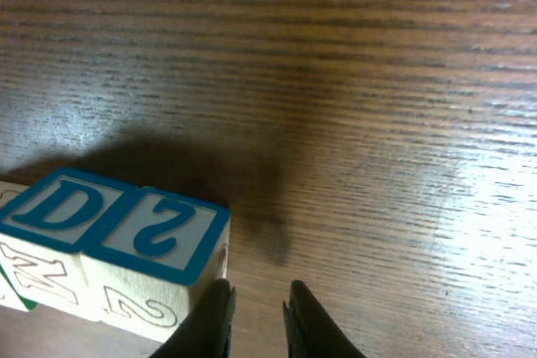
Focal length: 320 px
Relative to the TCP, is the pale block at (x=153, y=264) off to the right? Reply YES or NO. NO
